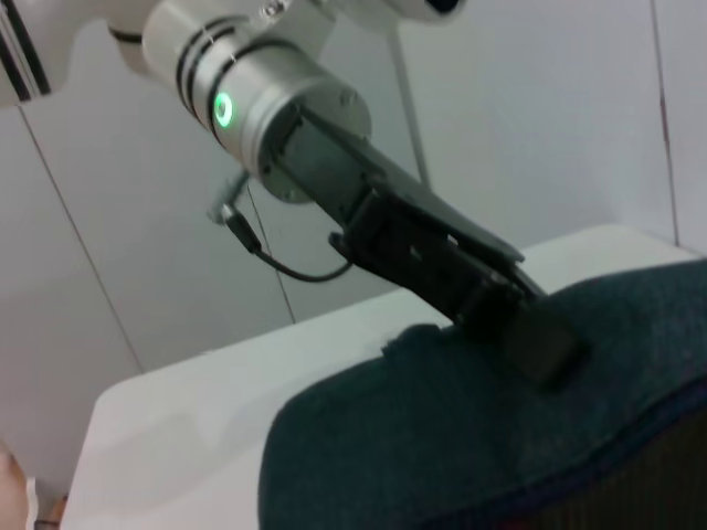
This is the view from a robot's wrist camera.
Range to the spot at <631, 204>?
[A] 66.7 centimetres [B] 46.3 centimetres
[A]
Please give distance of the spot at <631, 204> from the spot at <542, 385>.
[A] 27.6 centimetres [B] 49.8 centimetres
[B]
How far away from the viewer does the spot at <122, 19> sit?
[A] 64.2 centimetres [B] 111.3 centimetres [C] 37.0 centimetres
[C]
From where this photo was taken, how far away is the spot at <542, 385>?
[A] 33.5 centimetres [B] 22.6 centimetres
[B]
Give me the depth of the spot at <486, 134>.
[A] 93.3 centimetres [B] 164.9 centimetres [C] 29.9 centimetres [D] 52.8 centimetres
[A]
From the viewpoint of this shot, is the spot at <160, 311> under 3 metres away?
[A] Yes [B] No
[A]
